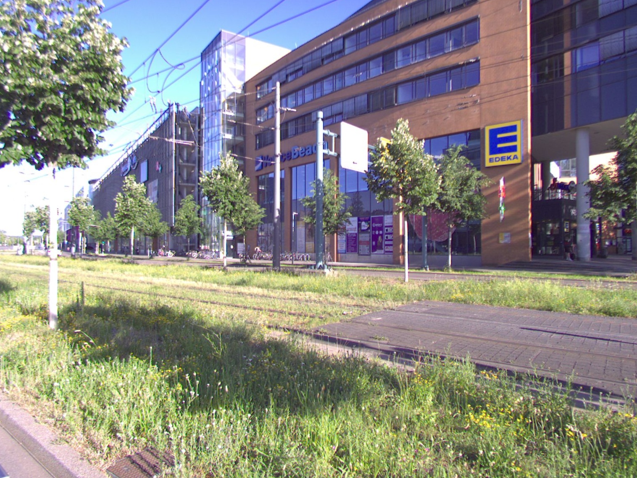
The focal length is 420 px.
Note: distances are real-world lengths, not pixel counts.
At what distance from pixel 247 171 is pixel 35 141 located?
50130 mm

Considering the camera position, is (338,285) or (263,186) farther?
(263,186)

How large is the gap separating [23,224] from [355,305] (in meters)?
56.5

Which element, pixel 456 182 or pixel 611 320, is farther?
pixel 456 182

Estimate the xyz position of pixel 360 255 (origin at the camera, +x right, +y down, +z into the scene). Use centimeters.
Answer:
(399, 154, 4016)

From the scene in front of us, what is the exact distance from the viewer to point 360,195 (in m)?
40.1

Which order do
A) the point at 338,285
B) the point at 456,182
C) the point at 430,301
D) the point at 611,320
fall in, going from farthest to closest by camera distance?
the point at 456,182 > the point at 338,285 > the point at 430,301 > the point at 611,320

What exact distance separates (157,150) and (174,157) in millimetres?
9213

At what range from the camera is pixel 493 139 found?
31.7 metres

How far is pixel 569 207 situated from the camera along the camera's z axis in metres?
34.3

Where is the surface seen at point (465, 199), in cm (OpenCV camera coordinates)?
(901, -238, 2610)

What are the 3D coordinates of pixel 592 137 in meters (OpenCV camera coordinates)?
(21.49, -7.76, 33.91)

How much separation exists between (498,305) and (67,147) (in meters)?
10.6

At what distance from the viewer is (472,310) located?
1078cm

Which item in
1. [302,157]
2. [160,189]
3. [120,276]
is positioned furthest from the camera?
[160,189]

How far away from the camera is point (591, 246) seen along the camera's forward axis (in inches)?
1213

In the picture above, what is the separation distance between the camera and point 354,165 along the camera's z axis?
21.4 meters

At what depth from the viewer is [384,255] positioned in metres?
38.4

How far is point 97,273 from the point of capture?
25848 mm

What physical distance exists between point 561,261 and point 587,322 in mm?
23826

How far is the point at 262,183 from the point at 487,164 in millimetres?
30770

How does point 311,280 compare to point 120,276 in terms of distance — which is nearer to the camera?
point 311,280

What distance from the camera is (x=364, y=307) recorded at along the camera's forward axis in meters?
11.4
